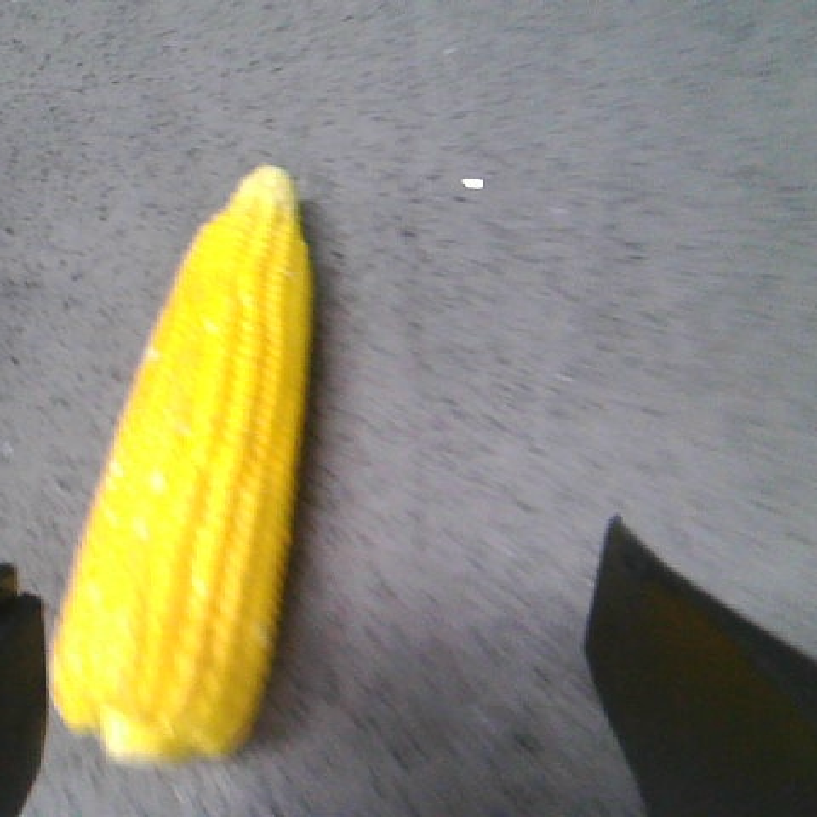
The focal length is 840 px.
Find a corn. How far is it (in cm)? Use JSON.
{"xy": [165, 637], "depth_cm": 19.0}
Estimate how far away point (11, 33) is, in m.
0.387
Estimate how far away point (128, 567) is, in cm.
19.8
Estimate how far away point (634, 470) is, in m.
0.244
